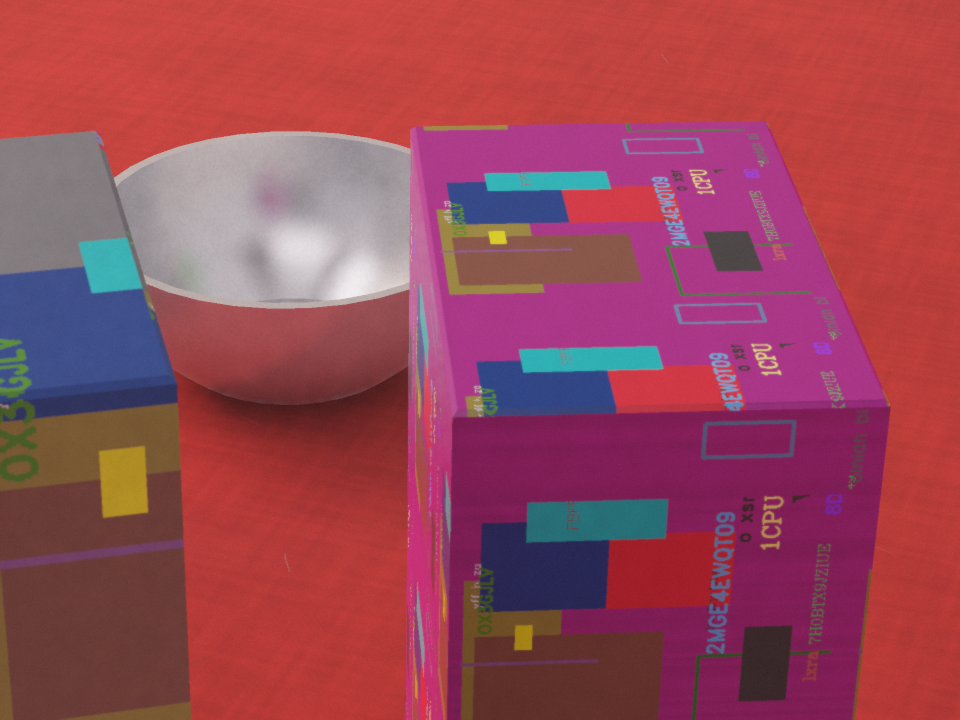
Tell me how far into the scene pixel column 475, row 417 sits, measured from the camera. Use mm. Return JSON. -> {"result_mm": 368}
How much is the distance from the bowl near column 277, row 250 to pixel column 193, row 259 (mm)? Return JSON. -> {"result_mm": 25}
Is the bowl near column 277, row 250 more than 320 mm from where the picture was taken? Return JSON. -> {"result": true}
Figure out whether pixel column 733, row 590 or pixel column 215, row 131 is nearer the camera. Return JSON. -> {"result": "pixel column 733, row 590"}
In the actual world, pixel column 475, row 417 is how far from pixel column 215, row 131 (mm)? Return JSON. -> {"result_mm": 491}
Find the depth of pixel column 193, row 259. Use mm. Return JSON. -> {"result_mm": 729}
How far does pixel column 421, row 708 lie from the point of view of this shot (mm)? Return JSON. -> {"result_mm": 460}
